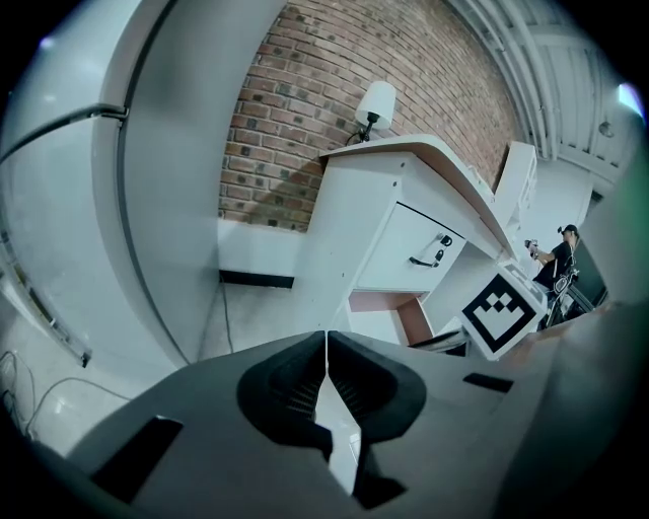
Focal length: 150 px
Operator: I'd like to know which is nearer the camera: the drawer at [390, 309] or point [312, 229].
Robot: the drawer at [390, 309]
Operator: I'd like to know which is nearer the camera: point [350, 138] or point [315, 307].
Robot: point [315, 307]
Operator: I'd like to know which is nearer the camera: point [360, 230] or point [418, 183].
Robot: point [418, 183]
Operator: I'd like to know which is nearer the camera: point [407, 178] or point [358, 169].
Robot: point [407, 178]
